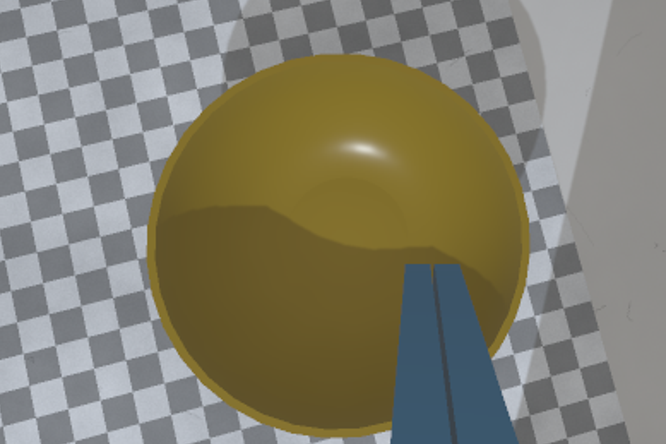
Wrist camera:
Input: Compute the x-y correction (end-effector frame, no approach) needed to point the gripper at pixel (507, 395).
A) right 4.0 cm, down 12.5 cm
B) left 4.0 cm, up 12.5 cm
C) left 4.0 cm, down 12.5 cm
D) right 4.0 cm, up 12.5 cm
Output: A
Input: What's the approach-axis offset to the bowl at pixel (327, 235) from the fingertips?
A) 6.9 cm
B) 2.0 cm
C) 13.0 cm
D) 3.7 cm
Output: C
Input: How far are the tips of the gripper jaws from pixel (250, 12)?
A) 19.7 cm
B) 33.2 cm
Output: A
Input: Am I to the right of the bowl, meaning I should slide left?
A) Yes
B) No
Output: A
